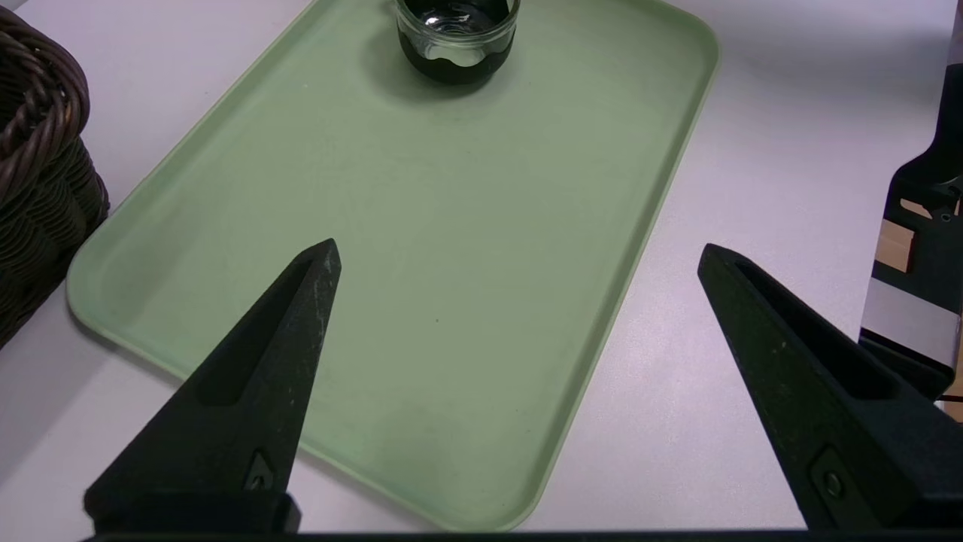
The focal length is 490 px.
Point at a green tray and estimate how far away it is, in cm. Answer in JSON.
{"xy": [483, 193], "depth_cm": 29.8}
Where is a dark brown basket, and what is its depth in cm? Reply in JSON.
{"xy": [51, 185], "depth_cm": 20.0}
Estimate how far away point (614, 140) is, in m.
0.323
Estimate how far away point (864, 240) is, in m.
0.317
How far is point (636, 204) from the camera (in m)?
0.306
